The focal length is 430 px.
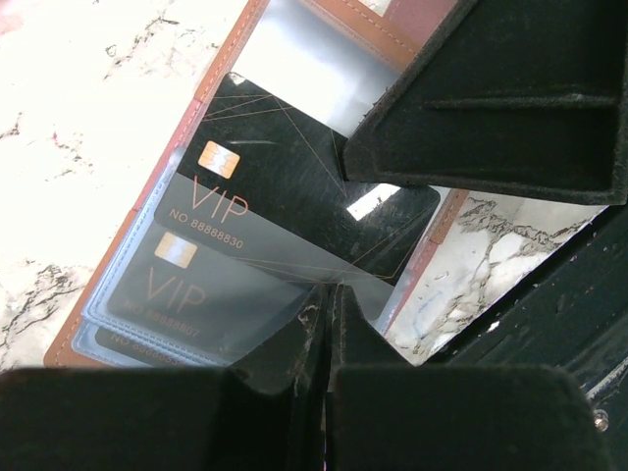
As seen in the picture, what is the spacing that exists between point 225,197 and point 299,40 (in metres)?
0.06

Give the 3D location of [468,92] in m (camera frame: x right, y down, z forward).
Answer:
(0.041, -0.038, 0.109)

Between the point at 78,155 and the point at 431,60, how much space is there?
115mm

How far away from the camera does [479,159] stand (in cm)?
11.6

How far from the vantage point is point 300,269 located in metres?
0.16

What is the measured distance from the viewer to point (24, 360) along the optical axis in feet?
0.49

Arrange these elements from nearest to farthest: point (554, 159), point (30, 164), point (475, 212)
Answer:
point (554, 159) → point (30, 164) → point (475, 212)

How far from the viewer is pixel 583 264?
182 mm

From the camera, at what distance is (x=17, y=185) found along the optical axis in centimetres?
14.4

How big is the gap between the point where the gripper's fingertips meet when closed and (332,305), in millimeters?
27

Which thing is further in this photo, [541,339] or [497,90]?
[541,339]

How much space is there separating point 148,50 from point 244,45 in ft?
0.10

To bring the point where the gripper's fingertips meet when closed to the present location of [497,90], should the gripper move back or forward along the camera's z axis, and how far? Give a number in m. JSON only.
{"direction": "back", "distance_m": 0.044}

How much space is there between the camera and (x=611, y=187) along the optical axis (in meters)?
0.09

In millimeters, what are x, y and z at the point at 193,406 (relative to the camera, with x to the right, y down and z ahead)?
(-9, 13, 33)

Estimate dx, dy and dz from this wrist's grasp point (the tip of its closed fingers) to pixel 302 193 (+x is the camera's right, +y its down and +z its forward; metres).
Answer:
(-0.011, -0.036, 0.008)

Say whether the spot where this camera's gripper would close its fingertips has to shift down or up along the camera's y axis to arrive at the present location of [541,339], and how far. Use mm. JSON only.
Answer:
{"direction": "down", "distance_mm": 27}

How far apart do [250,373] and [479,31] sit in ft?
0.31

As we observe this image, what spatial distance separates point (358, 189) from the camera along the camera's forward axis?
0.16 m

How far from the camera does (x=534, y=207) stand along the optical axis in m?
0.17

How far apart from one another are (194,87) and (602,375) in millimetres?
217

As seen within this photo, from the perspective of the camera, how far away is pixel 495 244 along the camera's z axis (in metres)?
0.17

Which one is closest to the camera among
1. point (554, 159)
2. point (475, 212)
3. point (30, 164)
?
point (554, 159)

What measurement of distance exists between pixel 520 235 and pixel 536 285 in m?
0.03

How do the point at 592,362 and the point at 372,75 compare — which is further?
the point at 592,362

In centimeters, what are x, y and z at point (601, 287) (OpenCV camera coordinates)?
(13.3, 2.4, 18.4)
